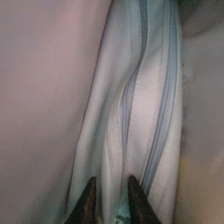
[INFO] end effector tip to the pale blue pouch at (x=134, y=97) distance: 6 centimetres.
